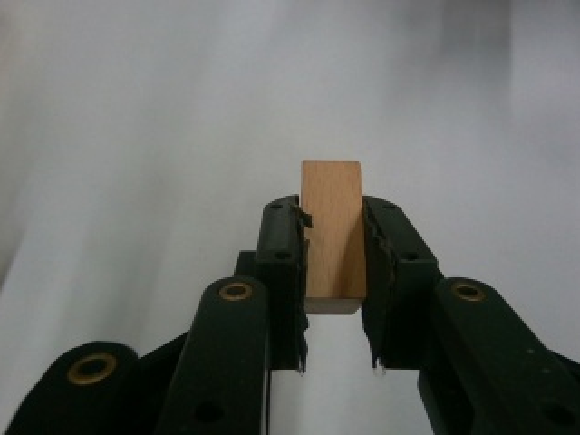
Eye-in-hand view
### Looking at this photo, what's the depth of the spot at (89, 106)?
8.1in

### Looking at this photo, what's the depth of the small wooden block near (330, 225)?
3.4in

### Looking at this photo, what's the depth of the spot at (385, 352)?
3.0in

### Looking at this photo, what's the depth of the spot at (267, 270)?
2.8in

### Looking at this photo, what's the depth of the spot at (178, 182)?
7.5in

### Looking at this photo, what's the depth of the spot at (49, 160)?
7.6in

